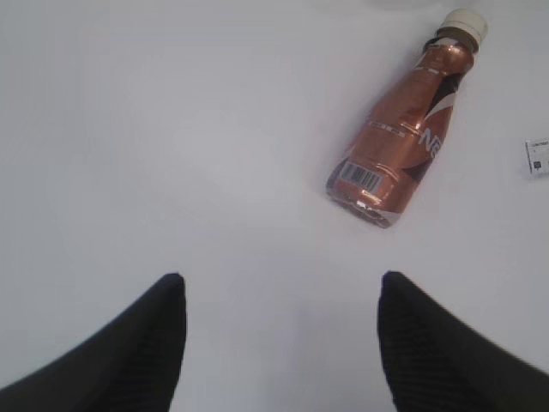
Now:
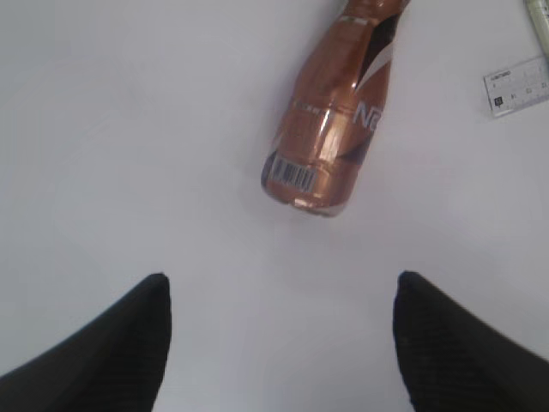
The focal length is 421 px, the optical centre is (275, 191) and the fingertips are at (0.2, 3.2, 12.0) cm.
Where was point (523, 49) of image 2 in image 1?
out of view
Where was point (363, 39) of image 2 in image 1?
[434, 83]
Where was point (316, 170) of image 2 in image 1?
[382, 175]
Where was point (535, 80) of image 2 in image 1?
out of view
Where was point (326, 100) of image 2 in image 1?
[399, 121]
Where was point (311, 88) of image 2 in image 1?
[386, 113]
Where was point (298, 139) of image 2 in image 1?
[369, 148]
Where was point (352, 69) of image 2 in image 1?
[424, 102]
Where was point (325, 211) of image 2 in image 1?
[383, 215]
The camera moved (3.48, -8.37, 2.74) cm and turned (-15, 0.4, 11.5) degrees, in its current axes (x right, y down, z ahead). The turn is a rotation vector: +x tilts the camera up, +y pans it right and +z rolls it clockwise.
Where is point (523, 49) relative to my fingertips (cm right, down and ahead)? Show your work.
Same point in image 1: out of view, so can't triangulate
Estimated depth ≈ 27.9 cm
Right of the camera ≈ 16.3 cm
Down from the camera ≈ -9.3 cm
From the fingertips = (right, down, depth) - fingertips = (16.3, -9.3, 27.9) - (0.2, 3.2, 12.0) = (16.1, -12.5, 15.9) cm
Is that point where the fingertips would close? no
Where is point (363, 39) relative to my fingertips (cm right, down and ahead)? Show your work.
Same point in image 1: (434, 83)
Lens distortion: small
Corrected for the turn = (434, 83) rotated by (15, -0.4, -11.5) degrees = (410, -80)
Shift in y = -80 - 39 = -119 px
Pixels from centre = -80 - 191 = -271 px
Depth = (focal length × move down - pixels from centre × move ahead) / shift = (421 × (-8.37) - (-271) × 2.74) / (-119) = (-3523.77 - (-742.54)) / (-119) = -2781.23 / (-119) = 23.4 cm
Right of the camera = (x - centre x) × depth / focal length = (363 - 275) × 23.4 / 421 = 4.9 cm
Down from the camera = (y - centre y) × depth / focal length = (39 - 191) × 23.4 / 421 = -8.4 cm
From the fingertips = (right, down, depth) - fingertips = (4.9, -8.4, 23.4) - (0.2, 3.2, 12.0) = (4.7, -11.6, 11.4) cm
Is that point where the fingertips would close? no
